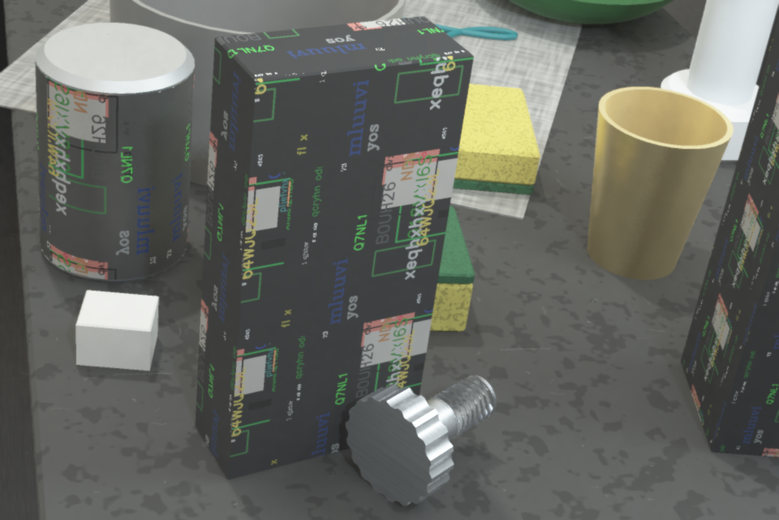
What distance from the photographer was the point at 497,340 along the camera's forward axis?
2.205 feet

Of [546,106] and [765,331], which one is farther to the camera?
[546,106]

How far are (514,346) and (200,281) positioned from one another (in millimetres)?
160

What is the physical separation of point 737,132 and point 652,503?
34.0 centimetres

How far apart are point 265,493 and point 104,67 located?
212 mm

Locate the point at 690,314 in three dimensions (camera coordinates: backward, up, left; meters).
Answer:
(-0.712, -0.029, -0.157)

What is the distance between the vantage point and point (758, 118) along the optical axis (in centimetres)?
59.2

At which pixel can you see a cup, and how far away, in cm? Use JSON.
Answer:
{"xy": [651, 177], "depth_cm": 69.4}

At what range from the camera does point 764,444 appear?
61.5 centimetres

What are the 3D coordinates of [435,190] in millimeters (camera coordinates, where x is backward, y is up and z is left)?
(-534, 27, -18)

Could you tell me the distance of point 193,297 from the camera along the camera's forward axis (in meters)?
0.673

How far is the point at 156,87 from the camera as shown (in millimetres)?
624

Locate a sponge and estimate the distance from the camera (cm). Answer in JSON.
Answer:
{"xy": [497, 142], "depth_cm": 79.0}

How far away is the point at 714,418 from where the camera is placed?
24.26 inches

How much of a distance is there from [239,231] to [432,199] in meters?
0.080

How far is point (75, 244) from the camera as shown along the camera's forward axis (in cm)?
66.1

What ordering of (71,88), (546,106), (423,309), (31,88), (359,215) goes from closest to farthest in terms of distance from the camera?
(359,215) < (423,309) < (71,88) < (31,88) < (546,106)

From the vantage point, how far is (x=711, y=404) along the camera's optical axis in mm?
622

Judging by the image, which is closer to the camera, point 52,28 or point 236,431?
point 236,431
